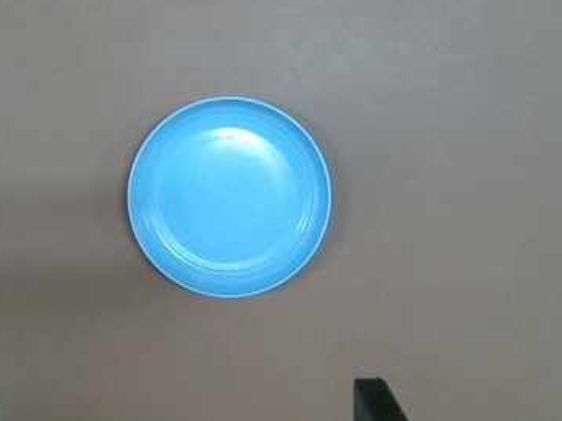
the blue plate, width
Options: 605 mm | 195 mm | 111 mm | 343 mm

195 mm

depth from camera for the blue plate
Options: 327 mm | 601 mm | 1106 mm

601 mm

